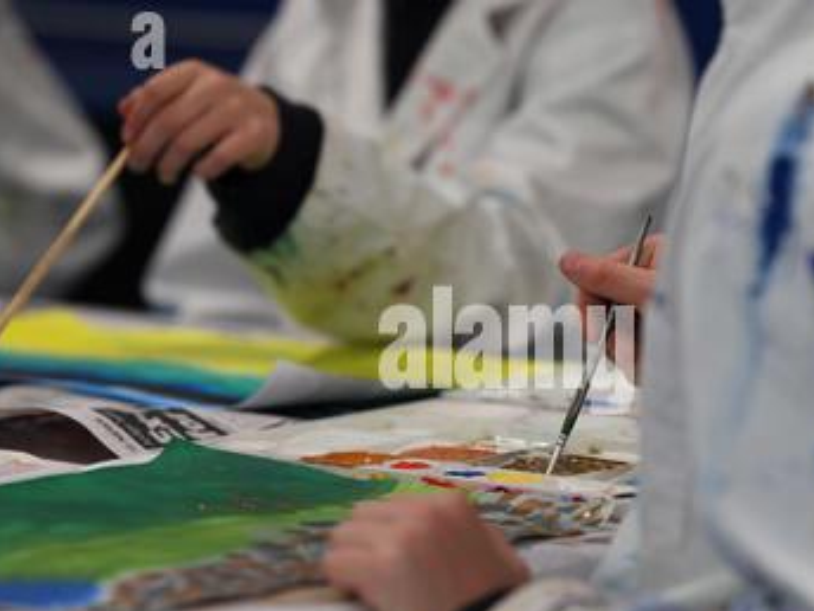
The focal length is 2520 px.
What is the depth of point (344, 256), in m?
2.009
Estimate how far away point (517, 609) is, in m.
1.182
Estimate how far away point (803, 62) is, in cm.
115.9
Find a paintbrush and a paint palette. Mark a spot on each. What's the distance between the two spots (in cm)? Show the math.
Paintbrush: at (595, 361), depth ≈ 154.9 cm
Paint palette: at (507, 481), depth ≈ 145.9 cm
Difference across the image ≈ 8.9 cm
Depth difference = 154.9 - 145.9 = 9.0 cm
Straight-line distance = √(difference across the image² + depth difference²) = √(8.9² + 9.0²) = 12.7 cm
